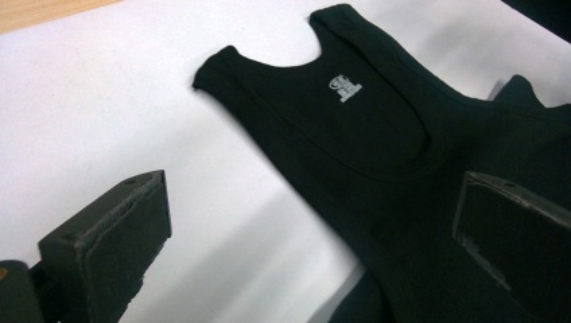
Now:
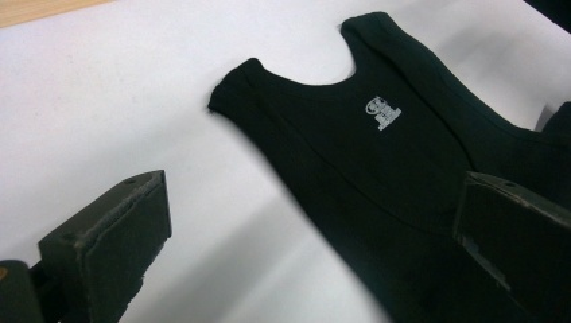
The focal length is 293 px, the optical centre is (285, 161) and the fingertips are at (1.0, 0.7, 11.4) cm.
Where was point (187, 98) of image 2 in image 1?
[175, 79]
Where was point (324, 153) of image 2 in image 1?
[292, 121]
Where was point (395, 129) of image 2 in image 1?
[355, 101]
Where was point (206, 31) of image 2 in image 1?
[190, 25]
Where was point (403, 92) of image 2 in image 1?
[363, 70]
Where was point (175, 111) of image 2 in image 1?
[165, 89]
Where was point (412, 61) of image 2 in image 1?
[373, 44]
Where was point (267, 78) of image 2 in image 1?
[242, 62]
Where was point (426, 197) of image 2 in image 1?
[381, 154]
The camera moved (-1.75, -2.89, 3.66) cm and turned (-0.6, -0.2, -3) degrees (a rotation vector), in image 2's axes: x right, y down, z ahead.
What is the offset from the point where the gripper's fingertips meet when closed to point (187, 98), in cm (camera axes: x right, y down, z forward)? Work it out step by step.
Match in image 1: (175, 79)
Lens distortion: small
Without the rotation = (175, 79) rotated by (0.6, 0.2, 3) degrees = (180, 70)
Shift in y = 70 − 98 = -28 px
Pixels from centre = 70 − 161 = -91 px
Depth = (focal length × move down − pixels from centre × move ahead) ÷ shift = (293 × (-2.89) − (-91) × 3.66) ÷ (-28) = (-846.77 − (-333.06)) ÷ (-28) = -513.71 ÷ (-28) = 18.3 cm
Right of the camera = (x − centre x) × depth ÷ focal length = (187 − 285) × 18.3 ÷ 293 = -6.1 cm
Down from the camera = (y − centre y) × depth ÷ focal length = (98 − 161) × 18.3 ÷ 293 = -3.9 cm
From the fingertips = (right, down, depth) − fingertips = (-6.1, -3.9, 18.3) − (1.0, 0.7, 11.4) = (-7.1, -4.6, 6.9) cm
Between the fingers? no
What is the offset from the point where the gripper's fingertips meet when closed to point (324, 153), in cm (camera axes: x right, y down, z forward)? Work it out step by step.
Match in image 1: (292, 121)
Lens distortion: small
Without the rotation = (292, 121) rotated by (0.6, 0.2, 3) degrees = (295, 118)
Shift in y = 118 − 153 = -35 px
Pixels from centre = 118 − 161 = -43 px
Depth = (focal length × move down − pixels from centre × move ahead) ÷ shift = (293 × (-2.89) − (-43) × 3.66) ÷ (-35) = (-846.77 − (-157.38)) ÷ (-35) = -689.39 ÷ (-35) = 19.7 cm
Right of the camera = (x − centre x) × depth ÷ focal length = (324 − 285) × 19.7 ÷ 293 = 2.6 cm
Down from the camera = (y − centre y) × depth ÷ focal length = (153 − 161) × 19.7 ÷ 293 = -0.5 cm
From the fingertips = (right, down, depth) − fingertips = (2.6, -0.5, 19.7) − (1.0, 0.7, 11.4) = (1.6, -1.2, 8.3) cm
Between the fingers? no
